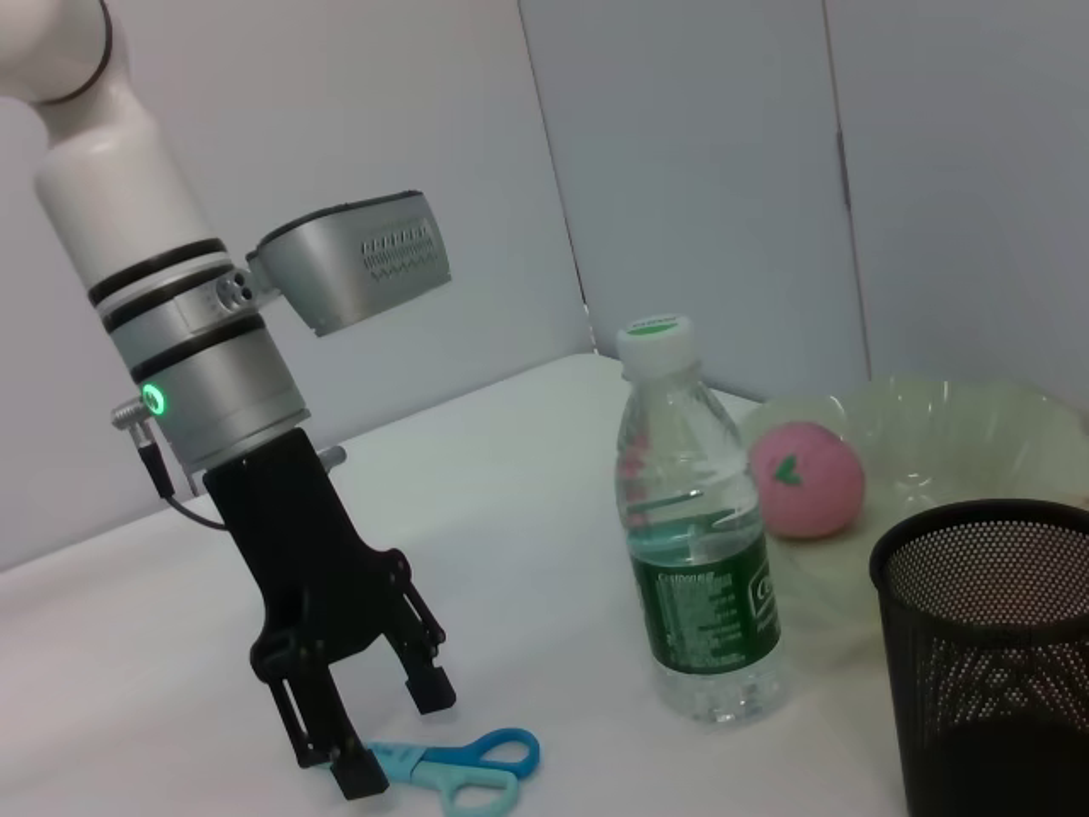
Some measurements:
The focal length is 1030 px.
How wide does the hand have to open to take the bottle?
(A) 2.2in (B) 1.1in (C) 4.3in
A
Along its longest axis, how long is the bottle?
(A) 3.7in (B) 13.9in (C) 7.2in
C
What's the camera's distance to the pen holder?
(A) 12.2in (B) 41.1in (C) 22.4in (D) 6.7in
A
